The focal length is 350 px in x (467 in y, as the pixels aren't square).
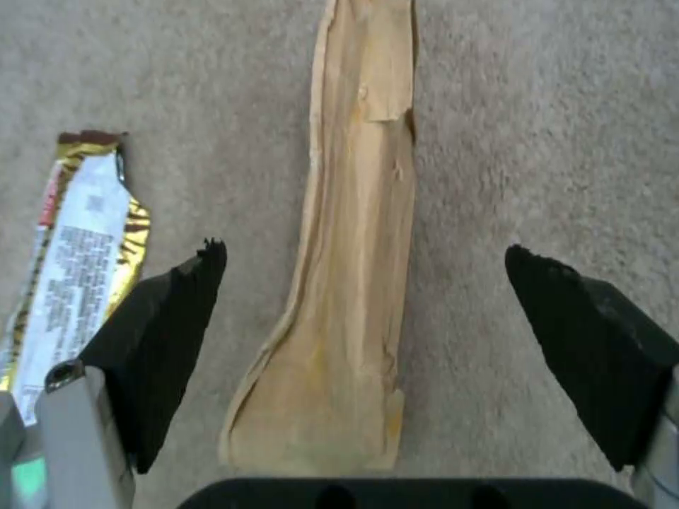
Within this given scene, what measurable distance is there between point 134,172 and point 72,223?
4.0 centimetres

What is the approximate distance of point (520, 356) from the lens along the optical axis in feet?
0.599

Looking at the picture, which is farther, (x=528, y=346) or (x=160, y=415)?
(x=528, y=346)

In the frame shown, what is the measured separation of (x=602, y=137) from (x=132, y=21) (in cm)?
30.9

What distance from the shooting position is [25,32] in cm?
24.1

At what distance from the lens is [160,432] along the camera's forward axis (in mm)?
80

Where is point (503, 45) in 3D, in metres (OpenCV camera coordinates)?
(0.104, -0.100, 0.218)

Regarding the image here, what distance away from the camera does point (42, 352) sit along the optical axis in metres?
0.180

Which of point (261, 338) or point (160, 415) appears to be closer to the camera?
point (160, 415)

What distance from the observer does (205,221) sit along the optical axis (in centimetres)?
20.3

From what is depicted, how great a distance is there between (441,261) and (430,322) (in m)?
0.027

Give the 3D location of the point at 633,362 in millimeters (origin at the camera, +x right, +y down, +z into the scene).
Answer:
(63, 17, 74)

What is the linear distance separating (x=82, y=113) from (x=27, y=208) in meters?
0.056

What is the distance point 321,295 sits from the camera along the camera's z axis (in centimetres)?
14.4

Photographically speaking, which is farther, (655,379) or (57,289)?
(57,289)

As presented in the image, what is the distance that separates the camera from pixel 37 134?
0.225m

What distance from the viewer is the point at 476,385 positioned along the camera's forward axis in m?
0.181

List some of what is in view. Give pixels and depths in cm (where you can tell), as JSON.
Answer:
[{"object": "tan paper", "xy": [353, 319]}, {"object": "gold wrapper", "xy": [78, 261], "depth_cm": 19.2}]
